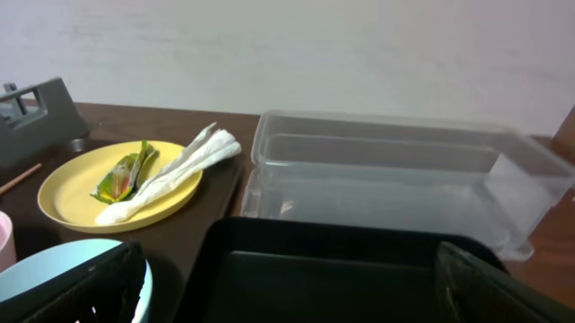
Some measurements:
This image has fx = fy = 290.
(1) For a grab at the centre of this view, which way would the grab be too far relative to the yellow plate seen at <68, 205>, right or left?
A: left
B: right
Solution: B: right
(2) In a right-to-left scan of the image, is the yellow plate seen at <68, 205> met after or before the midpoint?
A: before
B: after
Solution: B: after
